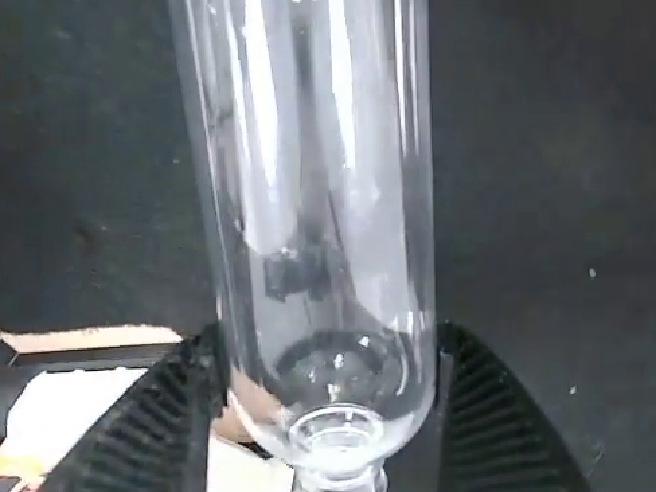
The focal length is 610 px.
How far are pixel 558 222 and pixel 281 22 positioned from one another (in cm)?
9.2

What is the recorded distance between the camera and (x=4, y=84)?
0.498ft

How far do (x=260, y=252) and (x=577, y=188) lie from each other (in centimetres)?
8.4

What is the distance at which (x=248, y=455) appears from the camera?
0.198 m

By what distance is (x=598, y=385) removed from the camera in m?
0.183

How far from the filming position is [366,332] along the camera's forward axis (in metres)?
0.115

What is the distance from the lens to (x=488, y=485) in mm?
89

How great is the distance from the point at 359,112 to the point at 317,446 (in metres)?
0.063

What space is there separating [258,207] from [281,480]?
0.129 metres

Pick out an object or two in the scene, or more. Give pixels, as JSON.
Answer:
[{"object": "clear bottle", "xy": [312, 155]}]

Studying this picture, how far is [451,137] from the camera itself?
14.8 cm

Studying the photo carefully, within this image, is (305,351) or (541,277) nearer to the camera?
(305,351)

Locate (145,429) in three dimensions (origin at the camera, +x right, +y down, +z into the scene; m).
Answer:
(-0.030, 0.030, 0.099)

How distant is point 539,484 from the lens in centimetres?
8.8

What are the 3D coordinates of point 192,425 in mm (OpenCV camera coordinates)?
(-23, 31, 103)

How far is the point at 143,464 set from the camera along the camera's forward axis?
3.65 inches

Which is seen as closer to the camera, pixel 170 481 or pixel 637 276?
pixel 170 481

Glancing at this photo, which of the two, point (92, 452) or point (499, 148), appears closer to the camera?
point (92, 452)
